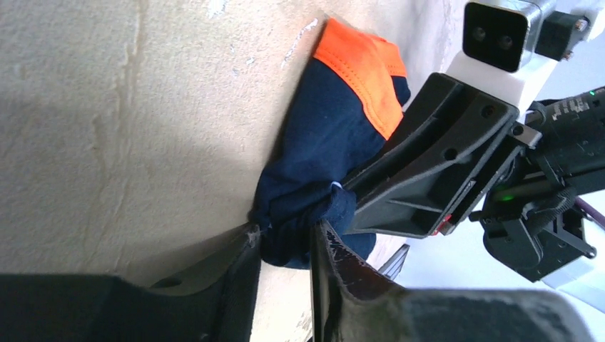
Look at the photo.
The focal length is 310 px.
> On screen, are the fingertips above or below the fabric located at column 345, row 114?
Below.
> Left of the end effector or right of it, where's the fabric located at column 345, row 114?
Right.
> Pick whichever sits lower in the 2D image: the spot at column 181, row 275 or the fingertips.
The spot at column 181, row 275.
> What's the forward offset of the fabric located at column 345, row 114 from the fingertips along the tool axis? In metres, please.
Roughly 0.040 m.
